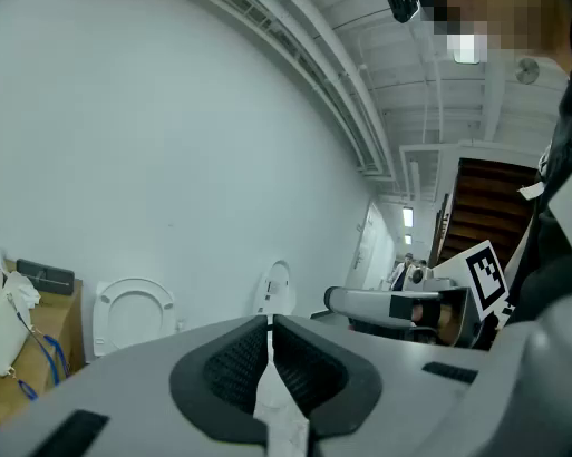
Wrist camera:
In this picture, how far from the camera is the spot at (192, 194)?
Roughly 86.9 centimeters.
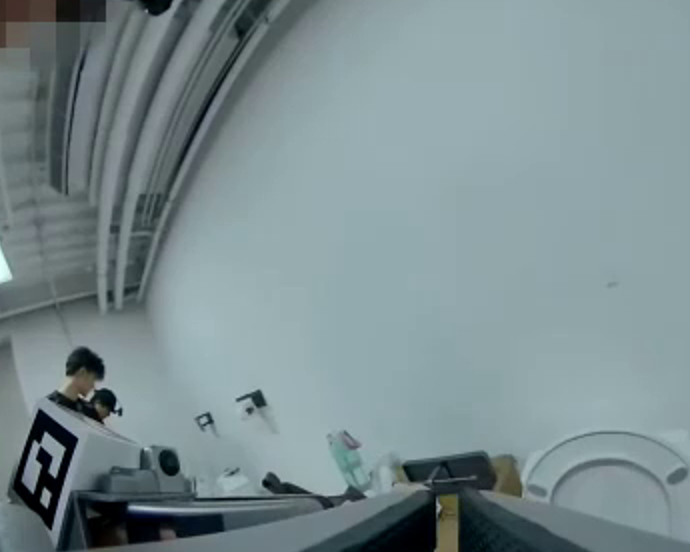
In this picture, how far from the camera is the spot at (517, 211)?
Roughly 65.4 centimeters.
